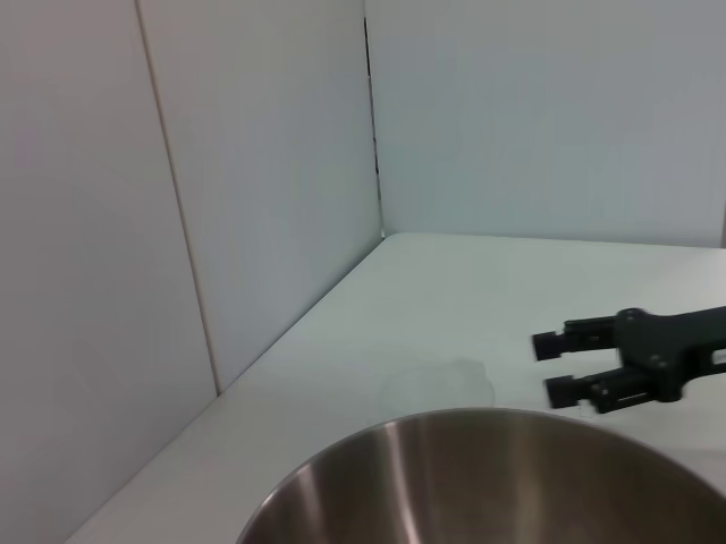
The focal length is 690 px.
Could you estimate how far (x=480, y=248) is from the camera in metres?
0.812

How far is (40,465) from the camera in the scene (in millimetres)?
414

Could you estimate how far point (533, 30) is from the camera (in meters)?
0.733

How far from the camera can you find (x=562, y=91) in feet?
2.452

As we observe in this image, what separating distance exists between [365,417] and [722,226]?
0.467 meters

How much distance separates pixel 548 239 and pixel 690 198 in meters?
0.153

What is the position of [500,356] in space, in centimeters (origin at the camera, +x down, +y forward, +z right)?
(6.9, 58.7, 12.3)

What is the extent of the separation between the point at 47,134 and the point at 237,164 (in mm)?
194

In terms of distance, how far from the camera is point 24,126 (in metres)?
0.381

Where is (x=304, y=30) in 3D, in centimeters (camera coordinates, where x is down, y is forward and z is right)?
(-23.4, 66.2, -4.8)

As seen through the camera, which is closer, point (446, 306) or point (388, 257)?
point (446, 306)

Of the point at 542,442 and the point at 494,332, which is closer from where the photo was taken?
the point at 542,442

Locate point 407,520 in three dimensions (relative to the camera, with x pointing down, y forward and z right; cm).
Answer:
(12.8, 36.0, 2.7)

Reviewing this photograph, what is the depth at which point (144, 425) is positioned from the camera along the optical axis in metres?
0.495

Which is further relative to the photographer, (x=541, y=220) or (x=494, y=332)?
(x=541, y=220)

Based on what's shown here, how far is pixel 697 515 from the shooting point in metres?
0.302

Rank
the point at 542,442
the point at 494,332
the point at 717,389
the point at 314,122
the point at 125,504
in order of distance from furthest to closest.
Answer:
the point at 314,122, the point at 494,332, the point at 717,389, the point at 125,504, the point at 542,442

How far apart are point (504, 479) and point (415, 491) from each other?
4.6 centimetres

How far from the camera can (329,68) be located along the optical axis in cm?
71.7

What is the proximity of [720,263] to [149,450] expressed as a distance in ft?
1.887

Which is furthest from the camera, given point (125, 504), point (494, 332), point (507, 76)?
point (507, 76)

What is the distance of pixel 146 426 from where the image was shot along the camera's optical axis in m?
0.498

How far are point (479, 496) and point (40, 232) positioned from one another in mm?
284
